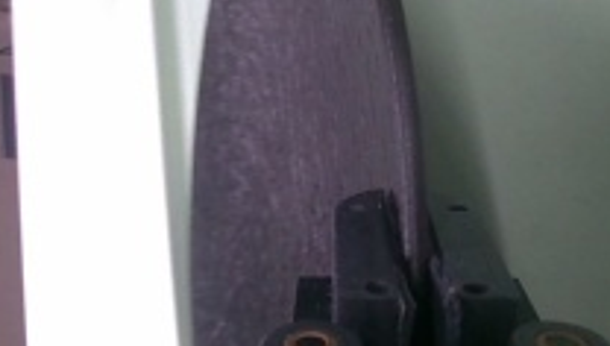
What's the distance between the surface at (417, 268) and the surface at (588, 288)? Answer in m. No need to be exact.

0.07 m

Which is farther out, the surface at (341, 36) or the surface at (101, 115)?

the surface at (101, 115)

how far apart the surface at (458, 324) and the surface at (101, 115)
Answer in m. No need to be exact.

0.36 m

Guess how far the surface at (573, 280) is from the lens. Answer in m. No need to be exact.

0.14 m

Judge whether the surface at (458, 324) lies more than 0.045 m away from the camera. (yes/no)

yes

